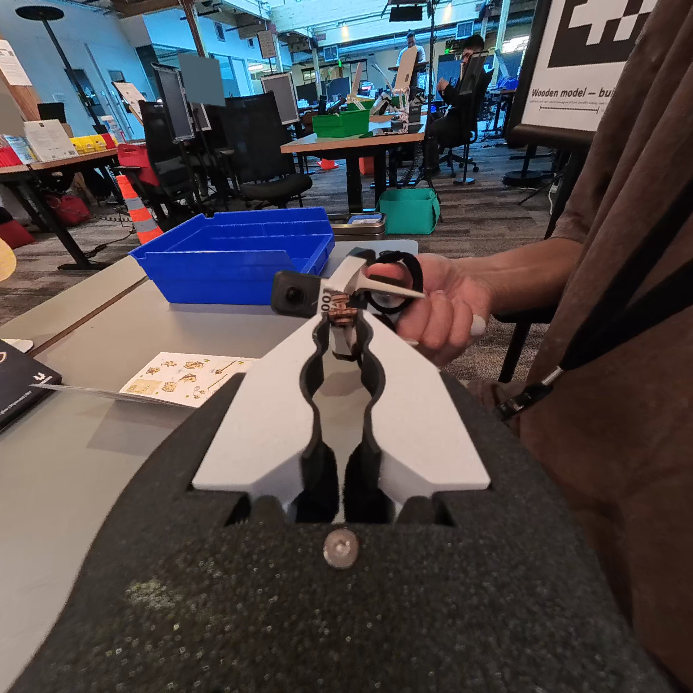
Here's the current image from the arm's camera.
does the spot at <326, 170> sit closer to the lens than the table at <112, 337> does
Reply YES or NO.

NO

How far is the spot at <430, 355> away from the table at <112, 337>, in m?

It's about 0.512m.

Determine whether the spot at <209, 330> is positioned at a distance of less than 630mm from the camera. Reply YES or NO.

YES

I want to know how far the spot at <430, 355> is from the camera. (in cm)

I'd estimate 24.4cm.

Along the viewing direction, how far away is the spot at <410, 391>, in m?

Approximately 0.089m.

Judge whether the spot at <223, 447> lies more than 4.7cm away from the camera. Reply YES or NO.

YES

